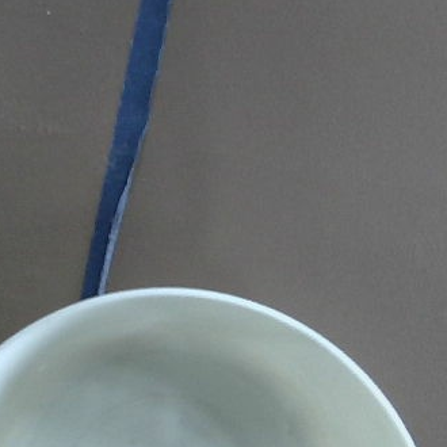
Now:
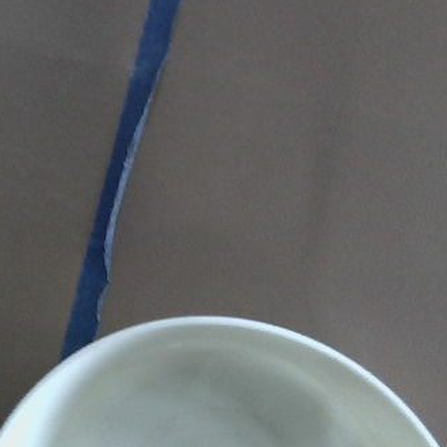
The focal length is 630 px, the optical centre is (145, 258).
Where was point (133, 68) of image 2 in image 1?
[113, 138]
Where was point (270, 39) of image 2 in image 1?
[247, 108]
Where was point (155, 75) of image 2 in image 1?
[136, 144]
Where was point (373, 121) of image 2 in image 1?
[351, 183]
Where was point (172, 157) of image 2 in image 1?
[160, 226]
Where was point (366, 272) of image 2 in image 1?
[358, 329]
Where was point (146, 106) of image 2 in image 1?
[130, 175]
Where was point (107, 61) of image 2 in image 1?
[86, 132]
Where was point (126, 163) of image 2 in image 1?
[113, 233]
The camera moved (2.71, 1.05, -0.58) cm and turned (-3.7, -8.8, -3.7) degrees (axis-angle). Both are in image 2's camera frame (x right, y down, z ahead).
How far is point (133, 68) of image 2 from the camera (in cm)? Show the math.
In image 1: (113, 138)
Lens distortion: small
Without the rotation = (113, 138) rotated by (3.7, 8.8, 3.7) degrees = (220, 96)
Disparity in x = 220 - 133 = 87 px
Pixels from centre = 220 - 145 = 75 px
Depth = (focal length * move right - pixels from centre * move ahead) / disparity = (630 * 2.71 - 75 * (-0.58)) / 87 = (1707.3 - (-43.5)) / 87 = 1750.8 / 87 = 20.1 cm
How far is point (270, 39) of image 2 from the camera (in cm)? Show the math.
In image 1: (247, 108)
Lens distortion: small
Without the rotation = (247, 108) rotated by (3.7, 8.8, 3.7) degrees = (364, 68)
Disparity in x = 364 - 270 = 94 px
Pixels from centre = 364 - 145 = 219 px
Depth = (focal length * move right - pixels from centre * move ahead) / disparity = (630 * 2.71 - 219 * (-0.58)) / 94 = (1707.3 - (-127.02)) / 94 = 1834.32 / 94 = 19.5 cm
